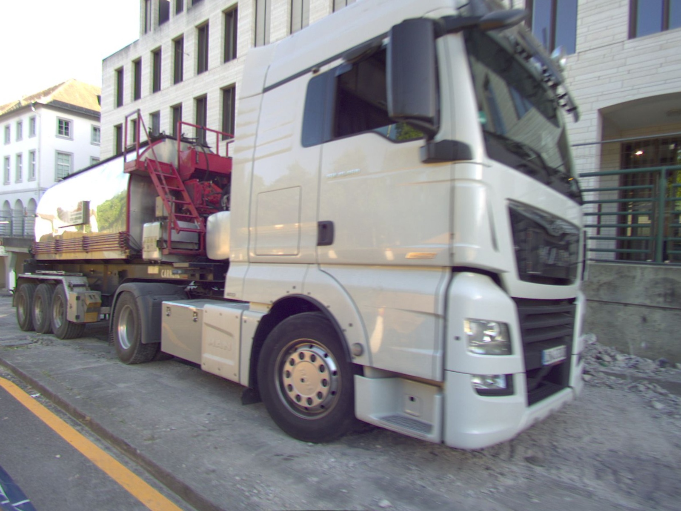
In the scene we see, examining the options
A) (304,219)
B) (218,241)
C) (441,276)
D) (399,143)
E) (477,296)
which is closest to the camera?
(477,296)

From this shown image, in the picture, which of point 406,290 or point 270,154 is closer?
point 406,290

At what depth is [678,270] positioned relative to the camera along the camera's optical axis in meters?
5.22

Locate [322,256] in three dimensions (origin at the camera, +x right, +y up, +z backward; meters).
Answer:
(-0.13, -0.01, -3.21)

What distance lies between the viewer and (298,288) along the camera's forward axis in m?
3.34

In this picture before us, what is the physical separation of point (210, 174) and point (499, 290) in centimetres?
548

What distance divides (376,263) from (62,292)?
7.01 metres

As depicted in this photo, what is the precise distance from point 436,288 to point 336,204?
3.27 ft

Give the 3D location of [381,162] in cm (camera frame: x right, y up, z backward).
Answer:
(28, 61, -288)

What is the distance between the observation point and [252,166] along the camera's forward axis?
3.89 meters

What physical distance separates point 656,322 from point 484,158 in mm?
4322

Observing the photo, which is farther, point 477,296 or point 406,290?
point 406,290

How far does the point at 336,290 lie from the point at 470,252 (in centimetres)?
101

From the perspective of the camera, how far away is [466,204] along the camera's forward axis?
2481 mm

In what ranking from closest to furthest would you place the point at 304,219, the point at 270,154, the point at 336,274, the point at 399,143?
the point at 399,143 < the point at 336,274 < the point at 304,219 < the point at 270,154

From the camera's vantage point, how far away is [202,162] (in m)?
6.30

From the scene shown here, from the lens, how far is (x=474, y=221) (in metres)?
2.44

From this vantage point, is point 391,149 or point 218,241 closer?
point 391,149

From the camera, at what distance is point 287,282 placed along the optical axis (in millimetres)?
3417

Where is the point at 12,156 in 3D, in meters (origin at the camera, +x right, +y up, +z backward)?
(-31.51, 9.23, -39.58)

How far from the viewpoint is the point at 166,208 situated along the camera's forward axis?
6.24m

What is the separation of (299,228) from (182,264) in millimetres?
2989

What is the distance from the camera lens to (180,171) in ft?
20.6
